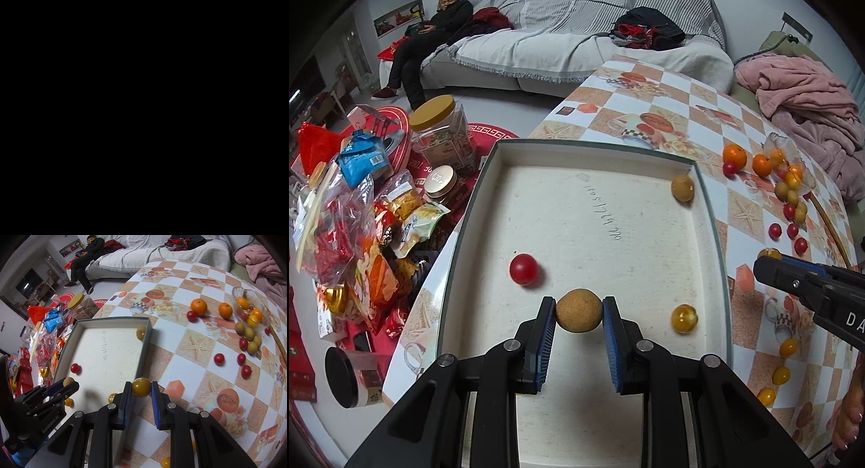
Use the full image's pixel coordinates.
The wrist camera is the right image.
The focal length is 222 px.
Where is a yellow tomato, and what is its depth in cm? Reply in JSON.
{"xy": [684, 318], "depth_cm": 14.6}
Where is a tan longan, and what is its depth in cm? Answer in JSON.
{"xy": [579, 315], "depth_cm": 10.6}
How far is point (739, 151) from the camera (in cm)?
22.7
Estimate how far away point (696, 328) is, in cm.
16.2
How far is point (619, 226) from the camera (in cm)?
19.5
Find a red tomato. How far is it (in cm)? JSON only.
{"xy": [523, 269], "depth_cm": 15.5}
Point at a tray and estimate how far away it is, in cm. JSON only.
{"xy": [595, 146], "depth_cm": 20.1}
